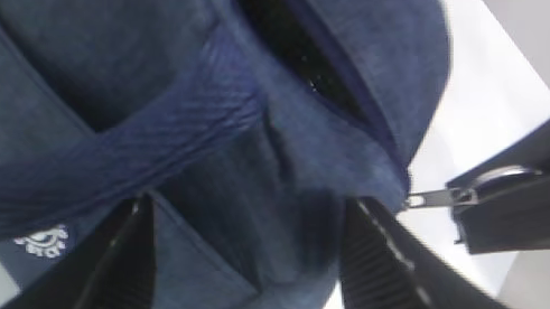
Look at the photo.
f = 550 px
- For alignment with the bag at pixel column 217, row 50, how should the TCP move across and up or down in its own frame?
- 0.3 in left, then 1.5 in up.
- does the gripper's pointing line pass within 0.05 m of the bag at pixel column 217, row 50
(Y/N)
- Y.
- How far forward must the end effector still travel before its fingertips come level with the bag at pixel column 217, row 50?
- 0.7 in.
